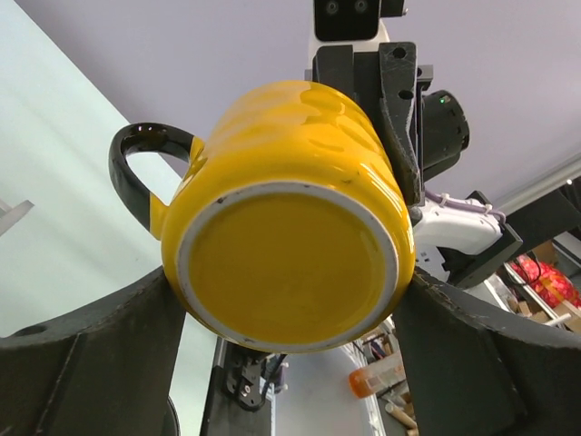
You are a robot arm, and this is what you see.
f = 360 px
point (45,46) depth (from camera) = 0.56 metres
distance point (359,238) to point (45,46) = 0.68 metres
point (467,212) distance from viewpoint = 0.44 metres
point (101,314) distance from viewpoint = 0.08 metres
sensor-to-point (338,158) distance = 0.09 metres
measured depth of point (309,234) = 0.10 metres
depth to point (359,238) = 0.09 metres
